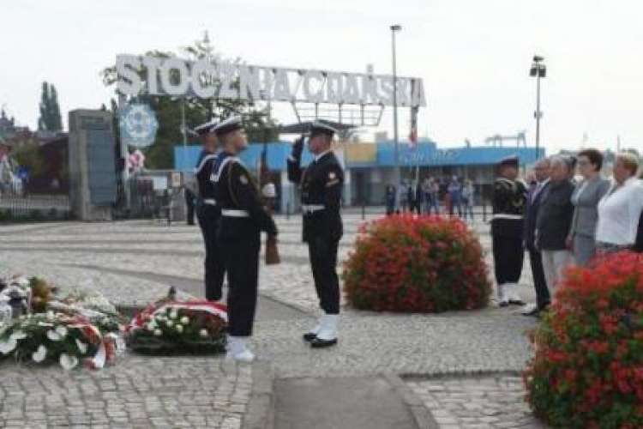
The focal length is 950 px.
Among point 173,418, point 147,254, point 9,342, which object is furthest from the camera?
point 147,254

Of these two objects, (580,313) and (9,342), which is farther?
(9,342)

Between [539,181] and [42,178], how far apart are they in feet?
182

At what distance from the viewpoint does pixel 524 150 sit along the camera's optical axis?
5803cm

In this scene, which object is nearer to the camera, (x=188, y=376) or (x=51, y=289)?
(x=188, y=376)

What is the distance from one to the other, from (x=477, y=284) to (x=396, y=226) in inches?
43.6

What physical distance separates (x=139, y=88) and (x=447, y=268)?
2764 cm

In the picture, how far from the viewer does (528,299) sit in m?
11.3

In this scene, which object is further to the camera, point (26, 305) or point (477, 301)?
point (477, 301)

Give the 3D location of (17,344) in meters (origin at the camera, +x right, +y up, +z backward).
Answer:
(-2.07, -0.88, -6.47)

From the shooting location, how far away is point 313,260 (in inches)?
323

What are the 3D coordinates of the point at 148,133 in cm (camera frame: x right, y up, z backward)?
(-648, 304, -3569)

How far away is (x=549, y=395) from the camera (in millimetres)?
5559

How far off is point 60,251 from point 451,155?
3714cm

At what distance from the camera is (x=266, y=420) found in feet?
17.7

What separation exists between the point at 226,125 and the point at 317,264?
156 centimetres

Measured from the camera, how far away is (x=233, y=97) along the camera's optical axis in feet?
132

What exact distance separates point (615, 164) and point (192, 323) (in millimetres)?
3743

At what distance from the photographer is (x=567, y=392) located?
536 centimetres

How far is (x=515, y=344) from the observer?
27.1 feet

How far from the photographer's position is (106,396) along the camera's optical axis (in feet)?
18.5

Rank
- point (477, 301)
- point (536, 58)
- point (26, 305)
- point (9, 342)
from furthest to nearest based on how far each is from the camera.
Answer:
point (536, 58), point (477, 301), point (26, 305), point (9, 342)

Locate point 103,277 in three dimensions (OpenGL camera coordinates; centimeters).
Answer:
(-305, -88, -1330)
